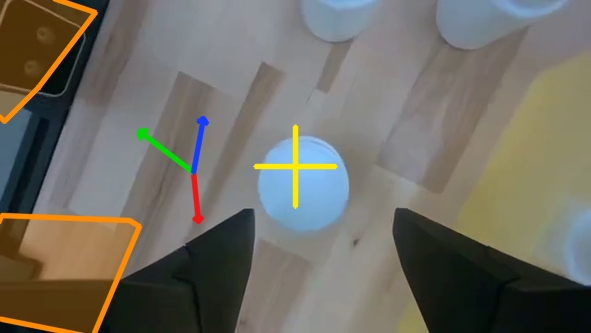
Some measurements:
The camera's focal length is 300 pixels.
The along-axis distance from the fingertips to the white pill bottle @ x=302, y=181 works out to 1.2 cm.
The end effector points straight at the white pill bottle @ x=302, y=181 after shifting 0.8 cm to the left and 1.0 cm up.
